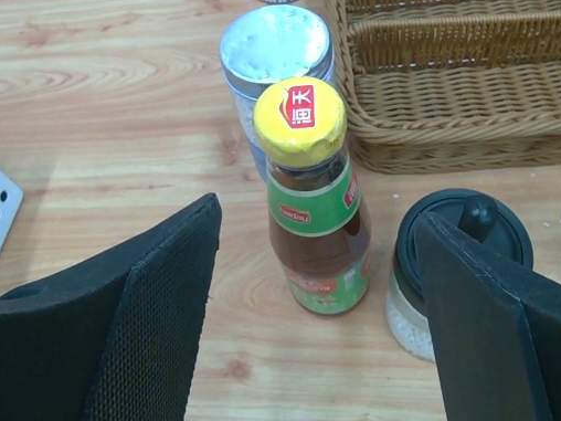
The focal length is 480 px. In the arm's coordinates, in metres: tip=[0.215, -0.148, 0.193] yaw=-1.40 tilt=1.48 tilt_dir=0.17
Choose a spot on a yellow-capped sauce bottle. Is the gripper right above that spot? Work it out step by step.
Yellow-capped sauce bottle: at (315, 206)
Going straight down, the gripper lands at: (334, 356)
Offset right in the picture ≈ -0.002 m
Offset up in the picture ≈ 0.024 m
Picture right, in the arm's axes = (cos(yaw), sin(yaw)) = (cos(-1.40), sin(-1.40)) = (0.170, -0.985)
Picture up, in the arm's axes = (-sin(yaw), cos(yaw)) = (0.985, 0.170)
Move = offset right · picture right + offset up · picture up = -0.002 · (0.170, -0.985) + 0.024 · (0.985, 0.170) = (0.023, 0.006) m
Goal = tip + move = (0.215, -0.148) + (0.023, 0.006) = (0.238, -0.142) m
Length of the move = √(0.023² + 0.006²) = 0.024 m
Lined up (within 0.02 m)? 0.024 ≥ 0.02, so no
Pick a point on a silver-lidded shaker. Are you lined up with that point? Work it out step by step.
Silver-lidded shaker: at (276, 56)
Going straight down, the gripper lands at: (334, 356)
Offset right in the picture ≈ -0.022 m
Offset up in the picture ≈ 0.105 m
Picture right, in the arm's axes = (cos(yaw), sin(yaw)) = (cos(-1.40), sin(-1.40)) = (0.170, -0.985)
Picture up, in the arm's axes = (-sin(yaw), cos(yaw)) = (0.985, 0.170)
Move = offset right · picture right + offset up · picture up = -0.022 · (0.170, -0.985) + 0.105 · (0.985, 0.170) = (0.100, 0.040) m
Goal = tip + move = (0.215, -0.148) + (0.100, 0.040) = (0.315, -0.108) m
Length of the move = √(0.100² + 0.040²) = 0.108 m
Lined up (within 0.02 m)? 0.108 ≥ 0.02, so no
